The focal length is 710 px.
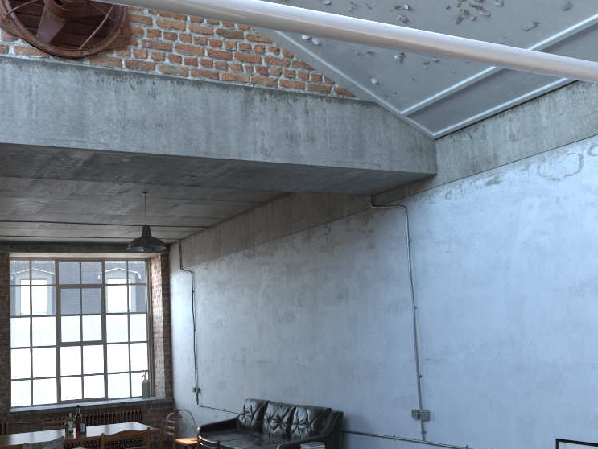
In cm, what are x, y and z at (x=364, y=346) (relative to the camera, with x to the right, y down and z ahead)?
(75, 140, 816)

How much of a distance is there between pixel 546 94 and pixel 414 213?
1929mm

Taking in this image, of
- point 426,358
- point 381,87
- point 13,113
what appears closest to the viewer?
point 13,113

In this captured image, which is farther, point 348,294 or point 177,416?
point 177,416

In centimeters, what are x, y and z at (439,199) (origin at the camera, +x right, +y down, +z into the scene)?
(138, -25, 711)

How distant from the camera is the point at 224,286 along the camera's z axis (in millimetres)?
11788

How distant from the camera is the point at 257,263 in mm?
10677

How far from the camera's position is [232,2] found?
8.52 ft

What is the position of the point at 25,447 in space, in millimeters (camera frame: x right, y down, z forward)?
(-2662, 2172, 6759)

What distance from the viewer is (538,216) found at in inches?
237

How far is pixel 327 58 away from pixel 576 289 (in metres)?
2.93

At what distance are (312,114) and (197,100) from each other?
1.11 meters

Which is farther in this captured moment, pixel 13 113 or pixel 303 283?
pixel 303 283

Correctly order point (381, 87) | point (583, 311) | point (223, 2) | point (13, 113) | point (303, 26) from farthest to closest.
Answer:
point (381, 87), point (583, 311), point (13, 113), point (303, 26), point (223, 2)

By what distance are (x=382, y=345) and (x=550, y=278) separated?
8.02 ft

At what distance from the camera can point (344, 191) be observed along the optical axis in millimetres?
7750

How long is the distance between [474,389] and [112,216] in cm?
651

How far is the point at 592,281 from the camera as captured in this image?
553 cm

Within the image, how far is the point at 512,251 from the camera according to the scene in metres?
6.25

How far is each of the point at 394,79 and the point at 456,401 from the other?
10.1ft

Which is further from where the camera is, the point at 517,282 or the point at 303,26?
the point at 517,282

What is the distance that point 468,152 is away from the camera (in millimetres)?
6779

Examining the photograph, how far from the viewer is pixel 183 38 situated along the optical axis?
616cm
